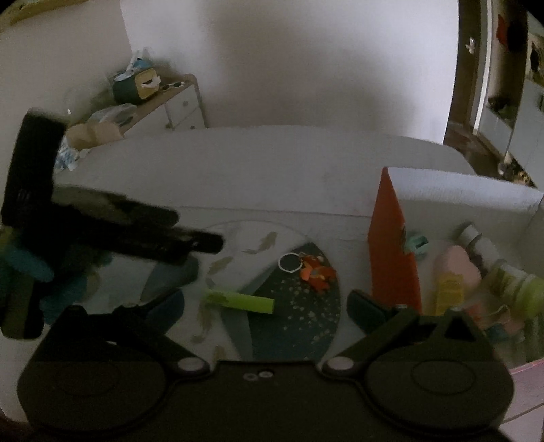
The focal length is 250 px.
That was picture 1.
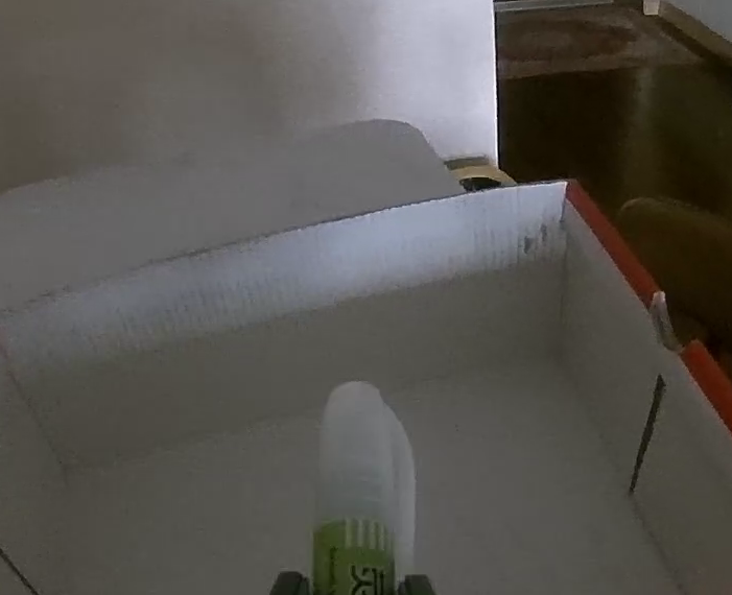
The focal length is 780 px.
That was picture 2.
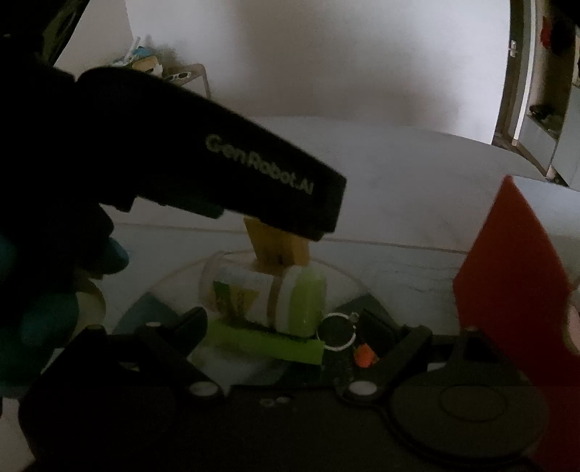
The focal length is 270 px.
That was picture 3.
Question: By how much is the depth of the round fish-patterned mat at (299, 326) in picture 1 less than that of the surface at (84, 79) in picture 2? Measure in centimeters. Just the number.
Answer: 96.3

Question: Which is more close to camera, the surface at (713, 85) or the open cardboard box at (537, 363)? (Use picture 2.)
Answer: open cardboard box at (537, 363)

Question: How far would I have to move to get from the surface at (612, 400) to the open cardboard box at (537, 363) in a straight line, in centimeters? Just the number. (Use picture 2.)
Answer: 6.6

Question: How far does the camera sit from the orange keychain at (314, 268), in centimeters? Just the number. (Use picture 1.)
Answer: 28.3

